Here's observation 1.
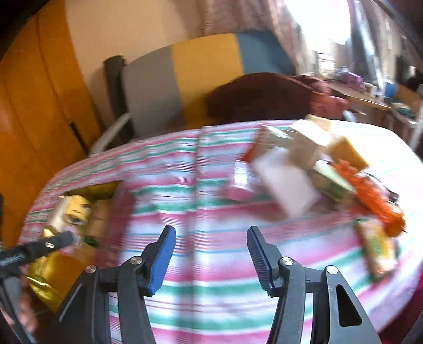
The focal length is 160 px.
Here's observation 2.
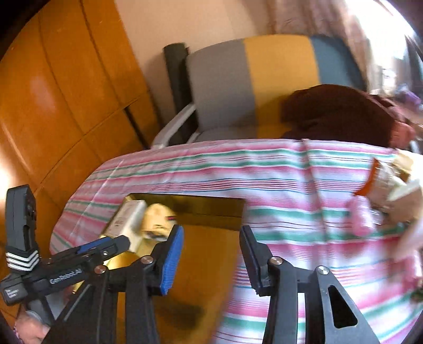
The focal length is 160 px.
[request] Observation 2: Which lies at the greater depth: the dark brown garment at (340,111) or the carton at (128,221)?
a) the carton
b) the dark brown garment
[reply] b
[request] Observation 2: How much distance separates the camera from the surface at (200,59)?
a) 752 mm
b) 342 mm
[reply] a
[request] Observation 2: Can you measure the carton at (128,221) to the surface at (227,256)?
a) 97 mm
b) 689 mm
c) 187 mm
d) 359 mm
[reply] c
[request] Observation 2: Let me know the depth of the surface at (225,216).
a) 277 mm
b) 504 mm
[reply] a
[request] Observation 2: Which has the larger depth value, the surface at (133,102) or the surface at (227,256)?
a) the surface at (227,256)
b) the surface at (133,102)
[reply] b
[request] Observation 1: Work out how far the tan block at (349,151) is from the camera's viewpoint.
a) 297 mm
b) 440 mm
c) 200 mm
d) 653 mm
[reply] c
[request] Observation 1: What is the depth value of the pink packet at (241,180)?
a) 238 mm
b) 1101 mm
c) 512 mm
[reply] a
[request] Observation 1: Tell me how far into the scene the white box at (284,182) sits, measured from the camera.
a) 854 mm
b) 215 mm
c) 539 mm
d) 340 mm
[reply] b
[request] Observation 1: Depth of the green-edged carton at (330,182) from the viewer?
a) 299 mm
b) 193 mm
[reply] b
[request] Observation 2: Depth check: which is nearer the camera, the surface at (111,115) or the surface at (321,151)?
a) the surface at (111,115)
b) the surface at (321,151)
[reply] b
